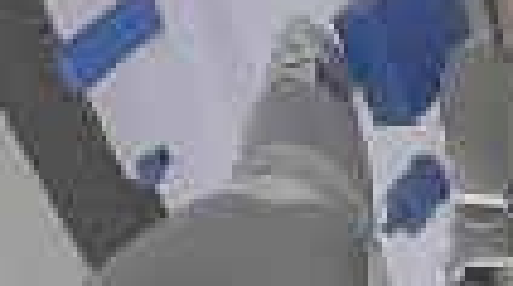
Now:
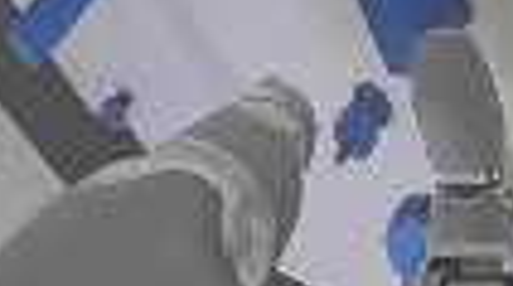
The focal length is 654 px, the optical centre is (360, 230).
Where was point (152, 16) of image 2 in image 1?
[204, 65]
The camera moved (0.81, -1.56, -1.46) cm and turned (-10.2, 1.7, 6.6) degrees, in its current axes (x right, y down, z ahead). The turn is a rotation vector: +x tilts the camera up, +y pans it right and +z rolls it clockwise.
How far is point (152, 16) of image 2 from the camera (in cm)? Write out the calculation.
Same point in image 1: (204, 65)
Lens distortion: too large to triangulate
Estimated depth ≈ 22.4 cm
